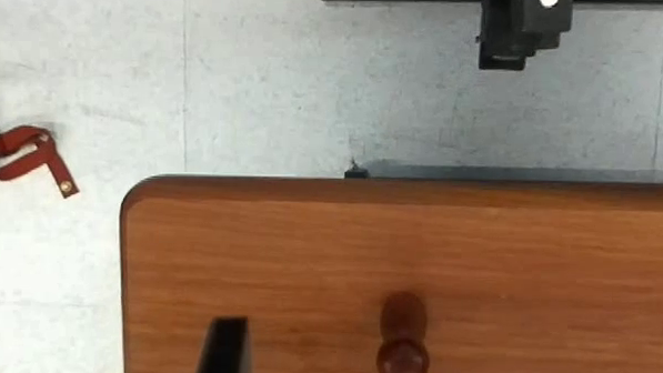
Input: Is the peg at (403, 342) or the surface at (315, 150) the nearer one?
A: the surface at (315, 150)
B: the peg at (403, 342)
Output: B
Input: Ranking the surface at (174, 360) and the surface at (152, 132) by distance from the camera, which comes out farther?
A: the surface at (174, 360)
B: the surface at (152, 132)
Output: B
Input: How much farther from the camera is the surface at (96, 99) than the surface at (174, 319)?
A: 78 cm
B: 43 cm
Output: A
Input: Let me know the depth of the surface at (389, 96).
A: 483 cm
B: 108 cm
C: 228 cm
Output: B
